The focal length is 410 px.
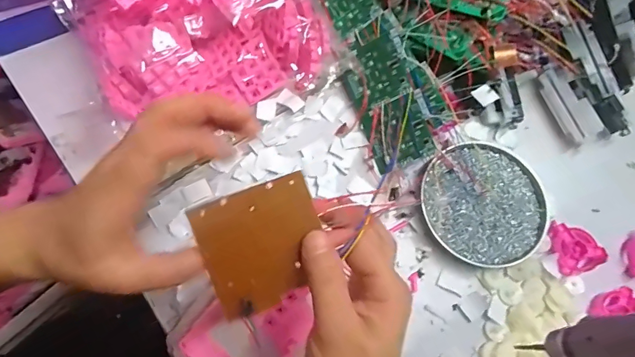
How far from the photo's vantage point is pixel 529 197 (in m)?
0.449

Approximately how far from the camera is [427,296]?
0.428m

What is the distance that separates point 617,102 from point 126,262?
0.526 metres

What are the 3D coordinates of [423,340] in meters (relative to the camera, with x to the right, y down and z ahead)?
(0.107, 0.163, 0.414)

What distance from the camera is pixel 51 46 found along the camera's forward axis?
1.587 ft

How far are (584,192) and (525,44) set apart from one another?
0.184m

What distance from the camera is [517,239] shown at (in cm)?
42.9

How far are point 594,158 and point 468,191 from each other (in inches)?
6.98

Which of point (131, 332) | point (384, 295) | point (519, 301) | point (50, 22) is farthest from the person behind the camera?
point (131, 332)

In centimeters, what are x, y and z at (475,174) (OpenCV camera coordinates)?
(17.5, -0.5, 45.4)

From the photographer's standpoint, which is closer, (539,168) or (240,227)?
(240,227)

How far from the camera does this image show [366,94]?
1.540ft

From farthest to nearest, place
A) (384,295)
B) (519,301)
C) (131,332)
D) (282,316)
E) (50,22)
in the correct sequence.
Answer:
(131,332), (50,22), (519,301), (282,316), (384,295)

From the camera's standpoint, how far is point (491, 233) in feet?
1.417

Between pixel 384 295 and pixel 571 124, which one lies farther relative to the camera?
pixel 571 124

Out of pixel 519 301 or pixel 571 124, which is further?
pixel 571 124

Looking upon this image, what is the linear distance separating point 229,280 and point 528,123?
0.422 metres

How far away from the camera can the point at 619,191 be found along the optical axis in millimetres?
480

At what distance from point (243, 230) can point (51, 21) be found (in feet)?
1.337

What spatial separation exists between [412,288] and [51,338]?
1.416 feet

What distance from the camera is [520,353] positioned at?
40.9cm

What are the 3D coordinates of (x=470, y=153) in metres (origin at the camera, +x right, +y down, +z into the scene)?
(0.170, -0.028, 0.459)

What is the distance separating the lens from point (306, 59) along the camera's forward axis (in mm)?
423
